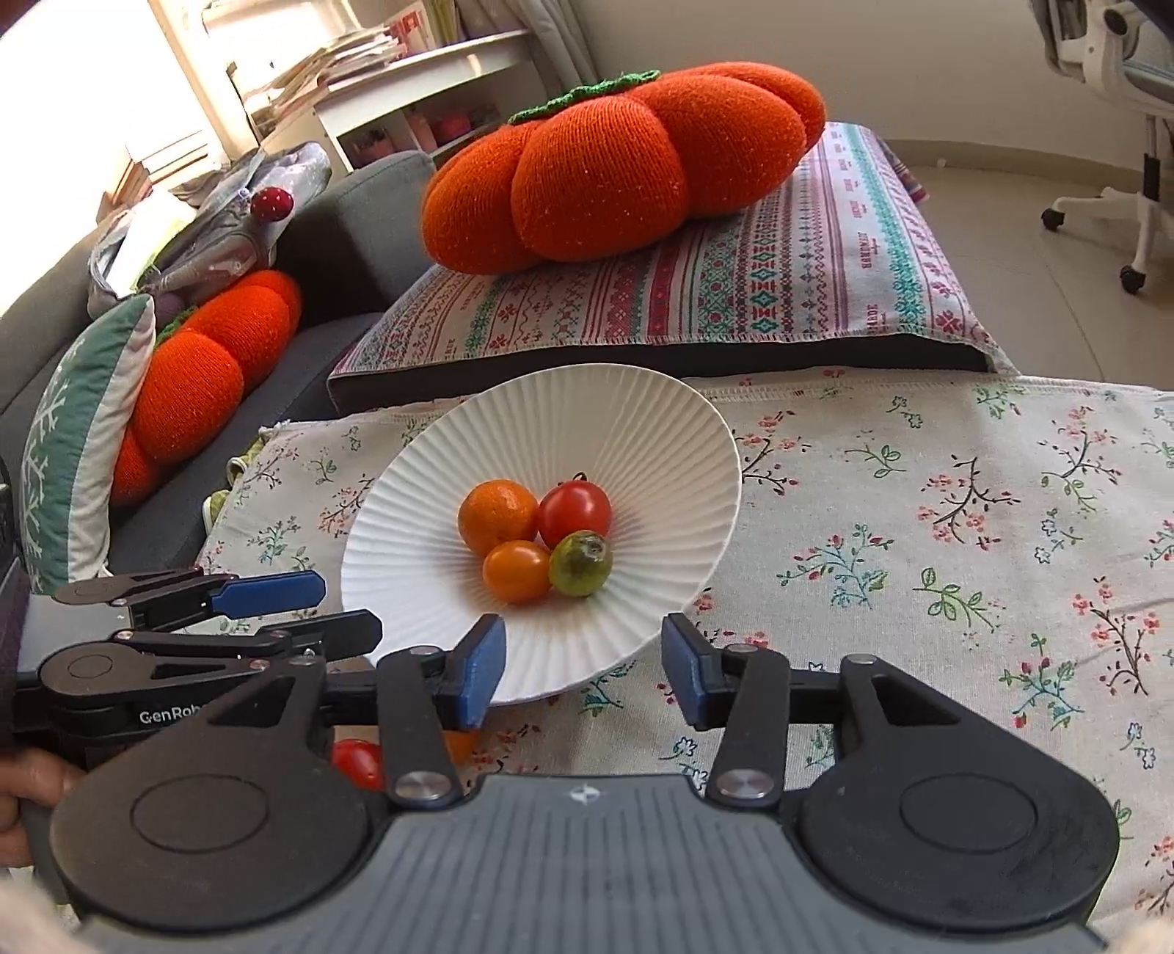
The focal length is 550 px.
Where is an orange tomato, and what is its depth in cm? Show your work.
Location: (515, 571)
Opposite edges: (515, 540), (516, 603)
Size in the image = √((516 - 515)² + (603 - 540)²) = 63 px
Real size ≈ 3.1 cm
Distance from the camera = focal length · real size / size in the image = 550 · 3.1 / 63 = 27.1 cm
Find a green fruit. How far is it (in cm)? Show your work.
Location: (580, 561)
Opposite edges: (580, 530), (580, 596)
Size in the image = 596 - 530 = 66 px
Real size ≈ 3.0 cm
Distance from the camera = focal length · real size / size in the image = 550 · 3.0 / 66 = 25.0 cm
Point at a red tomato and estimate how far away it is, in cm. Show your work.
Location: (577, 505)
Opposite edges: (538, 519), (608, 501)
Size in the image = √((608 - 538)² + (519 - 501)²) = 72 px
Real size ≈ 3.6 cm
Distance from the camera = focal length · real size / size in the image = 550 · 3.6 / 72 = 27.5 cm
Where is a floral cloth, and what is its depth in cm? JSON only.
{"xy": [976, 531], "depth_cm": 21.3}
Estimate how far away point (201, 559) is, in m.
0.401
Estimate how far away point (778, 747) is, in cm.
6.4
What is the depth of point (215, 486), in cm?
45.8
